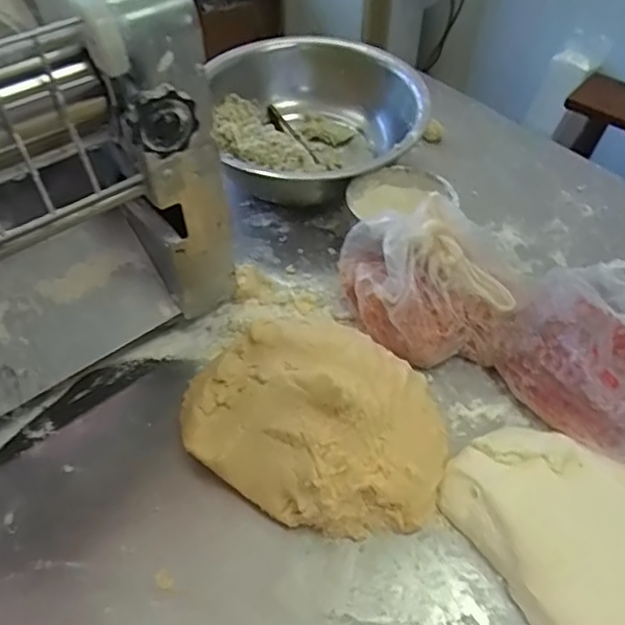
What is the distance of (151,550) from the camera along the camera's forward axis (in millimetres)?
576

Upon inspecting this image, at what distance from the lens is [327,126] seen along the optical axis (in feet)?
3.393

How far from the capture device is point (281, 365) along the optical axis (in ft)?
1.984

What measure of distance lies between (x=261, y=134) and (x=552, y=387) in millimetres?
580

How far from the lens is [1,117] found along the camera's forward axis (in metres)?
0.484

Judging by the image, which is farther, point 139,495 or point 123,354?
point 123,354

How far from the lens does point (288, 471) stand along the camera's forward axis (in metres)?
0.578

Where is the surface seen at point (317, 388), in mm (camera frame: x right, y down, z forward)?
(5, 76, 576)

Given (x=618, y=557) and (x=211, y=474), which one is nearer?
(x=618, y=557)

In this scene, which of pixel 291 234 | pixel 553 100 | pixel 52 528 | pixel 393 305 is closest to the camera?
pixel 52 528

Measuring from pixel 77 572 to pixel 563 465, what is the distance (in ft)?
1.647

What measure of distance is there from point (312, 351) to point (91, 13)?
368mm

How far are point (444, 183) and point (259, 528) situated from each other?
522 millimetres

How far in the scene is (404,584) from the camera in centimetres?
56.9

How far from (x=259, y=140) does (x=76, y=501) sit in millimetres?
581

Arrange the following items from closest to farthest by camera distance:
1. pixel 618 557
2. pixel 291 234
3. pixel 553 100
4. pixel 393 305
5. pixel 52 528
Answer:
1. pixel 618 557
2. pixel 52 528
3. pixel 393 305
4. pixel 291 234
5. pixel 553 100

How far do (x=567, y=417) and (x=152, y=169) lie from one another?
1.692 feet

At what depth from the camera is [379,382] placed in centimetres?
62.5

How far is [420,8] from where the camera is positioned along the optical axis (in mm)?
2120

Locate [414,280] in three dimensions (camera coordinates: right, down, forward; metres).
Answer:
(0.124, -0.039, 0.697)

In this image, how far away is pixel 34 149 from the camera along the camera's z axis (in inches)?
20.27

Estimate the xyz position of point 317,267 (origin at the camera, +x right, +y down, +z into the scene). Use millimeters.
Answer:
(8, -67, 852)

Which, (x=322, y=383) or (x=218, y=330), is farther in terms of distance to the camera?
(x=218, y=330)
